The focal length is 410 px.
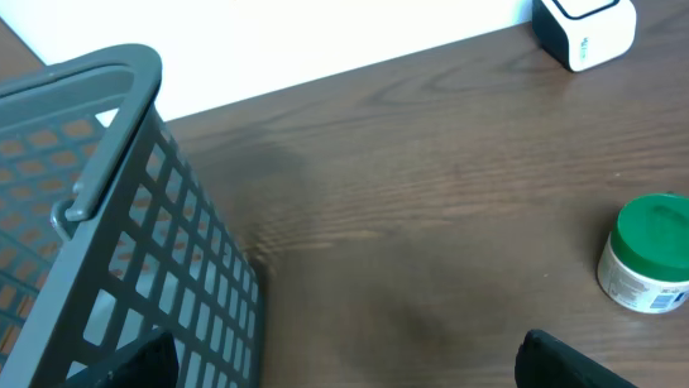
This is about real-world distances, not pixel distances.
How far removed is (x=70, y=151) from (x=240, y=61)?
1.315 ft

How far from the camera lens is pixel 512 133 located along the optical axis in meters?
0.516

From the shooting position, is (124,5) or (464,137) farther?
(124,5)

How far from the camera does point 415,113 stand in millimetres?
592

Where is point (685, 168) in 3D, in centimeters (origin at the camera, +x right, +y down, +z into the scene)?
(34.9, -2.6, 41.8)

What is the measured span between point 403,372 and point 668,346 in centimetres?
21.6

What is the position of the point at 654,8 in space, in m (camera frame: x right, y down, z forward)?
(0.442, -0.265, 0.590)

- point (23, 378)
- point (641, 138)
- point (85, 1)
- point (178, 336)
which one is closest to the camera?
point (23, 378)

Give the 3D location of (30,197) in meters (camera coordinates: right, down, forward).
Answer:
(-0.300, 0.004, 0.388)

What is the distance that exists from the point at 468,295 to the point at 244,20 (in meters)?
0.528

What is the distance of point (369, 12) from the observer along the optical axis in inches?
25.39

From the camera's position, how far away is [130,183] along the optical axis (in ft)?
0.745

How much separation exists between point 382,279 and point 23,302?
0.379 meters

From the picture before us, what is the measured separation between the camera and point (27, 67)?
66.1cm

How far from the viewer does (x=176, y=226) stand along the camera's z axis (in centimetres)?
28.3

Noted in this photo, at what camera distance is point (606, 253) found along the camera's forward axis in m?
0.344

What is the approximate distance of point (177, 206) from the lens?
11.37 inches

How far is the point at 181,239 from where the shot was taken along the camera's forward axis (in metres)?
0.289

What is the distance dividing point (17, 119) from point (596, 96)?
0.611m

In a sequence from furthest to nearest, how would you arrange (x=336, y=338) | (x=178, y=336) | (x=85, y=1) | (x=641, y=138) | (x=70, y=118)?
(x=85, y=1) → (x=641, y=138) → (x=336, y=338) → (x=70, y=118) → (x=178, y=336)

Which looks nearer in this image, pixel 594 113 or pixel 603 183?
pixel 603 183

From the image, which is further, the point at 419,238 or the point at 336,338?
the point at 419,238
